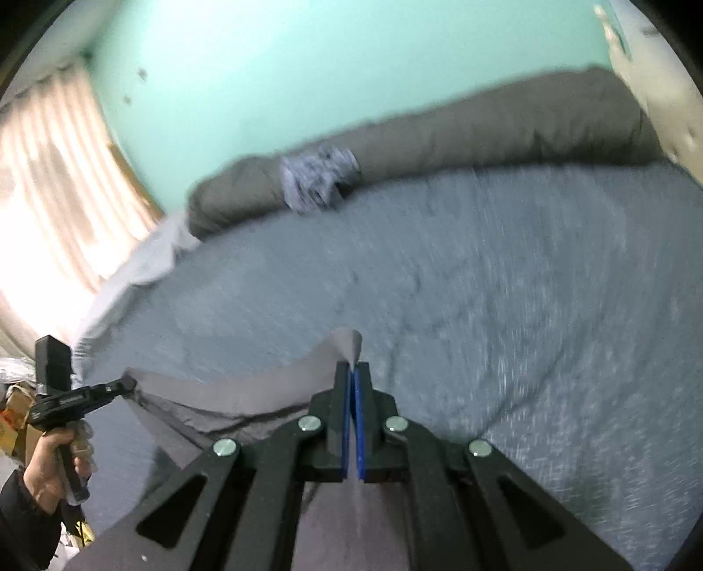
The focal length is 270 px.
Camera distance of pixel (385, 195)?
About 0.681 metres.
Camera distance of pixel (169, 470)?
About 0.281 metres.
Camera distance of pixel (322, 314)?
About 0.423 metres.
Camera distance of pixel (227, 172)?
About 0.963 metres.
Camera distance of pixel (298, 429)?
About 0.076 metres.
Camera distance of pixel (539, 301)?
About 0.280 metres.
